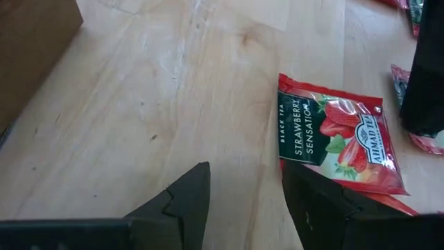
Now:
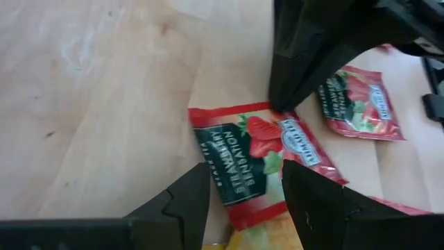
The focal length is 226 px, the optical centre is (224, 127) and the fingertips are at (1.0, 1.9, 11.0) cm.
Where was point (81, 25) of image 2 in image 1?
[175, 37]
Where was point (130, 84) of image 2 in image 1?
[217, 92]
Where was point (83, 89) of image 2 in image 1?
[179, 95]
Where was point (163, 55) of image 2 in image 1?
[245, 65]
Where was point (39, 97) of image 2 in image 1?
[144, 103]
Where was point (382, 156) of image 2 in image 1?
out of view
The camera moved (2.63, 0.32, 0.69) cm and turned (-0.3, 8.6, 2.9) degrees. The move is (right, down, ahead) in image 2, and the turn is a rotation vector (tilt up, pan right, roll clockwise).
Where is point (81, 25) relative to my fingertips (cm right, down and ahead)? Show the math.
Same point in image 1: (175, 37)
Lens distortion: small
Without the rotation = (175, 37) rotated by (0.3, -8.6, -2.9) degrees = (133, 35)
Shift in x = 133 − 81 = 52 px
Pixels from centre = 133 − 224 = -91 px
Depth = (focal length × move right − pixels from centre × move ahead) ÷ shift = (226 × 2.63 − (-91) × 0.69) ÷ 52 = (594.38 − (-62.79)) ÷ 52 = 657.17 ÷ 52 = 12.6 cm
Right of the camera ≈ -8.1 cm
Down from the camera ≈ -5.8 cm
From the fingertips = (right, down, depth) − fingertips = (-8.1, -5.8, 12.6) − (1.0, 1.9, 11.0) = (-9.1, -7.7, 1.6) cm
Between the fingers? no
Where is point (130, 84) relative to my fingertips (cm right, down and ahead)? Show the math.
Same point in image 1: (217, 92)
Lens distortion: small
Without the rotation = (217, 92) rotated by (0.3, -8.6, -2.9) degrees = (181, 91)
Shift in x = 181 − 130 = 51 px
Pixels from centre = 181 − 224 = -43 px
Depth = (focal length × move right − pixels from centre × move ahead) ÷ shift = (226 × 2.63 − (-43) × 0.69) ÷ 51 = (594.38 − (-29.67)) ÷ 51 = 624.05 ÷ 51 = 12.2 cm
Right of the camera = (x − centre x) × depth ÷ focal length = (130 − 224) × 12.2 ÷ 226 = -5.1 cm
Down from the camera = (y − centre y) × depth ÷ focal length = (84 − 127) × 12.2 ÷ 226 = -2.3 cm
From the fingertips = (right, down, depth) − fingertips = (-5.1, -2.3, 12.2) − (1.0, 1.9, 11.0) = (-6.1, -4.2, 1.2) cm
Between the fingers? no
